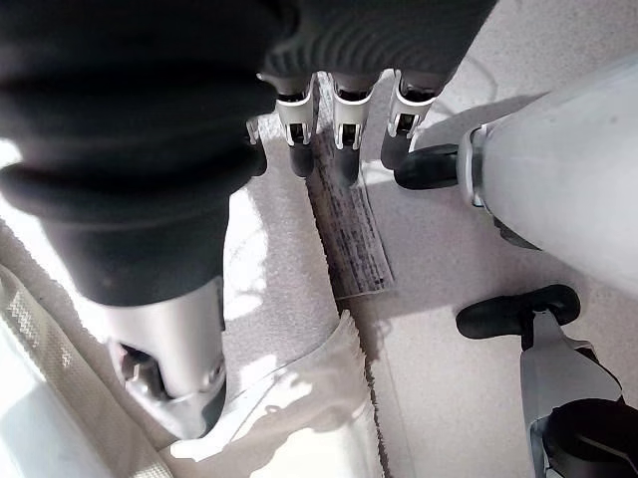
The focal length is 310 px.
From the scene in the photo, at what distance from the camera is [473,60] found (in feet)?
1.740

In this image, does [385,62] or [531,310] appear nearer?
[385,62]

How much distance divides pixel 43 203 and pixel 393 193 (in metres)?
0.584

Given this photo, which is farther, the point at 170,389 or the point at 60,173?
the point at 170,389

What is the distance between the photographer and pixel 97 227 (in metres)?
0.096

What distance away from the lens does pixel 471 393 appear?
67.5 centimetres

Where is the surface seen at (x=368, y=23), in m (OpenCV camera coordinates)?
(0.021, -0.076, 0.104)

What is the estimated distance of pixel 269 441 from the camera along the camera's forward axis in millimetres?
455

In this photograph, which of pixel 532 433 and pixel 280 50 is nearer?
pixel 280 50

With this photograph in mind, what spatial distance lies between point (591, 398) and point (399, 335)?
1.216 ft

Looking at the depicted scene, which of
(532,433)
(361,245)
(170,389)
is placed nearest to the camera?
(170,389)

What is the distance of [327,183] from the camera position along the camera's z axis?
60.3 centimetres

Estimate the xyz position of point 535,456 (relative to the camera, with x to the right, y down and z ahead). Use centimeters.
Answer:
(22.9, 20.0, 30.8)

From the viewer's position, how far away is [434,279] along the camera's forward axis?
2.052 feet

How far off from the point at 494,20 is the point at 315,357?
2.007ft

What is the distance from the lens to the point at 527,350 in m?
0.434

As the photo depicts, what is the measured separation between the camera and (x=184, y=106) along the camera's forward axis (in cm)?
6.6

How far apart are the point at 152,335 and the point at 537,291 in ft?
2.215

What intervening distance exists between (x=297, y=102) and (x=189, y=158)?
0.106 metres

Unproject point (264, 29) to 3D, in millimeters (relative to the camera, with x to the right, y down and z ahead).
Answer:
(-10, -58, 81)

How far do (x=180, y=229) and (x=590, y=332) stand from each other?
81.0 cm

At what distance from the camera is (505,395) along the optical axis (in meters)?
0.667

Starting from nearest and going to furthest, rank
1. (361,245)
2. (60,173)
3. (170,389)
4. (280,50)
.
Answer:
1. (60,173)
2. (280,50)
3. (170,389)
4. (361,245)
